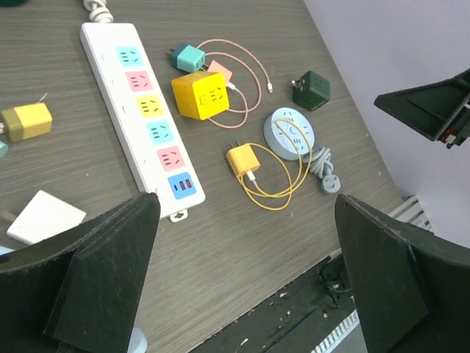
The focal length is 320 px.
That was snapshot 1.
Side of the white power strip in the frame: left.
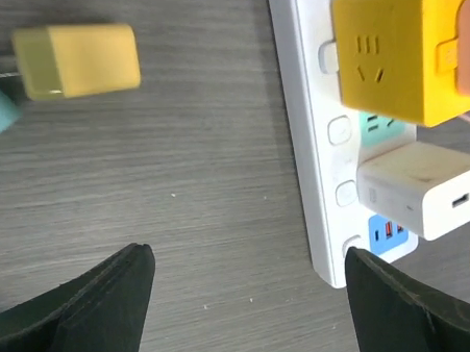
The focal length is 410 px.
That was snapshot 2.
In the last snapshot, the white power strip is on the right.
